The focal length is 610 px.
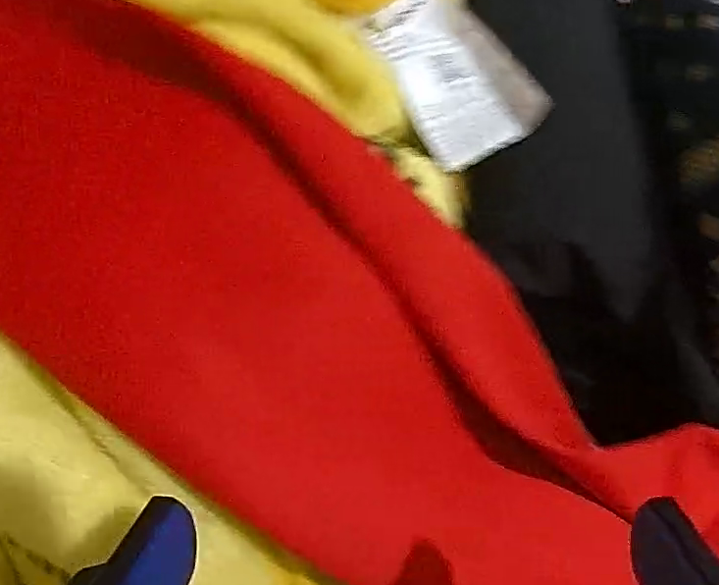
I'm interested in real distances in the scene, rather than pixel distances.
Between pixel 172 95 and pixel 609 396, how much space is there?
0.648 ft

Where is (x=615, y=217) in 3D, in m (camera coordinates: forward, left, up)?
(0.183, -0.083, 0.026)

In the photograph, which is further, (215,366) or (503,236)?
(503,236)

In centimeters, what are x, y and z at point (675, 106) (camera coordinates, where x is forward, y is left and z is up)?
(19.1, -11.3, 7.0)

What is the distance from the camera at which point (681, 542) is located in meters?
0.082

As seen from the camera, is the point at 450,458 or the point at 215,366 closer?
the point at 215,366

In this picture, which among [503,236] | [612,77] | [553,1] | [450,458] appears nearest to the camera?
[450,458]

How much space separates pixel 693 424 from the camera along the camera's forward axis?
22.0cm

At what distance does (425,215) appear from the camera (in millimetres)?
172

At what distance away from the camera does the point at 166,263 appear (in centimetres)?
14.3

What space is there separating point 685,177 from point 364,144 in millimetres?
107

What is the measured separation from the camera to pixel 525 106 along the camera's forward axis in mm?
212

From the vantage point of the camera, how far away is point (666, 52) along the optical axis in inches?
8.06

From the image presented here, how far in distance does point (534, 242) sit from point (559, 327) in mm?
34

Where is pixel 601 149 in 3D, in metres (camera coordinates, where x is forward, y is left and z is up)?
(0.193, -0.083, 0.051)

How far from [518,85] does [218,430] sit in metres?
0.165

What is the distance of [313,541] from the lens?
13.5 cm

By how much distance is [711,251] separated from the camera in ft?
0.560

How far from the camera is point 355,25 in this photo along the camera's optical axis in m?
0.216

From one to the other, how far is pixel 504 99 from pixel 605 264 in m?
0.076

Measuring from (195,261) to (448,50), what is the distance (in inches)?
5.29

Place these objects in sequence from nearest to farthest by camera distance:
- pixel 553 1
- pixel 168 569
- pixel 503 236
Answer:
pixel 168 569 → pixel 503 236 → pixel 553 1

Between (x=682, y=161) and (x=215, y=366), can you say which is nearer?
(x=215, y=366)
